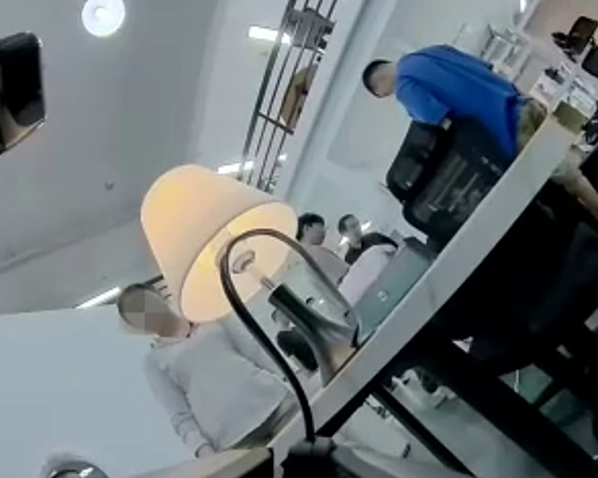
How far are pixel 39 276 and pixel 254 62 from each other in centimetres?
512.7

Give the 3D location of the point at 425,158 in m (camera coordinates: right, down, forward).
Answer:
(0.490, -0.328, 1.174)

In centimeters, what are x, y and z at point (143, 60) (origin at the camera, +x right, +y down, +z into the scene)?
(-211.9, -255.6, 392.7)

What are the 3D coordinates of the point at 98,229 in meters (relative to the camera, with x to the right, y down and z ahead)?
(-3.740, -0.292, 5.316)

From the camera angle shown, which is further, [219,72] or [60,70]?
[219,72]

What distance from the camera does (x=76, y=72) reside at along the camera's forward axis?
11.167 feet

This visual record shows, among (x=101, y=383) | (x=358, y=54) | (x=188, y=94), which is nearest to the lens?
(x=101, y=383)

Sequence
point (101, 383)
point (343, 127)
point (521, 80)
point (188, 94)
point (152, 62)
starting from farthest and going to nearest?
point (188, 94) → point (152, 62) → point (343, 127) → point (521, 80) → point (101, 383)

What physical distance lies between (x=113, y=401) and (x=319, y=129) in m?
3.311

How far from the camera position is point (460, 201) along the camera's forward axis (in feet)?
3.588

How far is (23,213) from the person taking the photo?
13.058 ft

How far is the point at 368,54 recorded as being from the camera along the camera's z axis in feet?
9.599

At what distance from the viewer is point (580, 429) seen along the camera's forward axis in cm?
64.5

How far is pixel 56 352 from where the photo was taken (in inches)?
75.10

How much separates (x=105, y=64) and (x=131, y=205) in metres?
2.630

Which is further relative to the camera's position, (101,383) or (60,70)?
(60,70)

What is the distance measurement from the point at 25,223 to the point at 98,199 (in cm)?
128.9

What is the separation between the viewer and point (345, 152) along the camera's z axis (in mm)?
3612

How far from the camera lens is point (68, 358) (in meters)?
1.923

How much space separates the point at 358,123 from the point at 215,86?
268.8cm

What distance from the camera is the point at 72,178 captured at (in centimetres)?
433.7

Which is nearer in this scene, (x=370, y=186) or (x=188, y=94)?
(x=370, y=186)

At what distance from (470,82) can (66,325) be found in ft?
9.950
